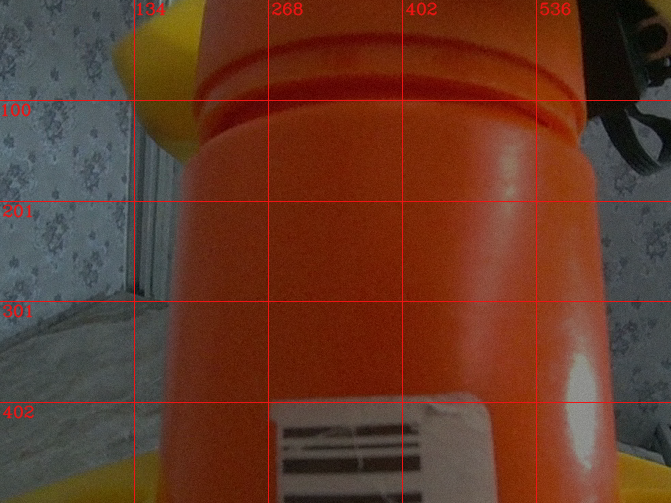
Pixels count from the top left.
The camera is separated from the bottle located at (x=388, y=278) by 4.9 cm.
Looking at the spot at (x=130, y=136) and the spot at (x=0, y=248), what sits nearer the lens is the spot at (x=0, y=248).
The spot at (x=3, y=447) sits 45.6 cm from the camera.
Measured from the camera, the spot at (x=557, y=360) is 5.1 cm away.
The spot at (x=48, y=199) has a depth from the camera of 62.3 cm.
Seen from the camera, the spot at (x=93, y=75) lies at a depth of 64.1 cm.
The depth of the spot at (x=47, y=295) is 65.3 cm.
